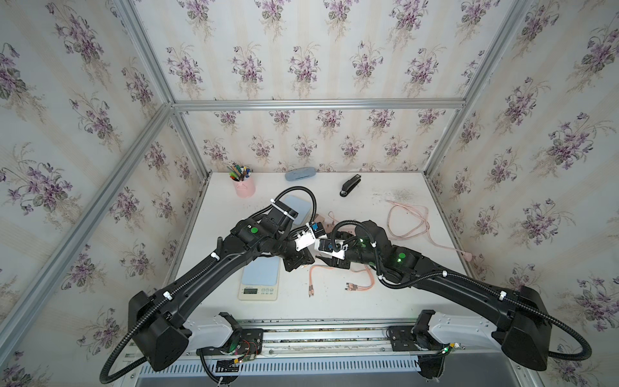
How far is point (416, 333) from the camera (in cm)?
66.9
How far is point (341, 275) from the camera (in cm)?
88.0
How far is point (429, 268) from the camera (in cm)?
51.9
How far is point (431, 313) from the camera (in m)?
0.660
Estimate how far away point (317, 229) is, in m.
0.625
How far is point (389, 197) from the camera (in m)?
1.123
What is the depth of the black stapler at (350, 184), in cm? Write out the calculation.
Edges: (339, 194), (361, 175)
Actual size: about 14.9 cm
Size in pixels = sqrt((361 - 339)^2 + (194 - 175)^2) = 29 px
Focal length: about 240 px
Distance from the camera = focal length * actual size / size in pixels = 240 * 14.9 / 29 = 123.3 cm
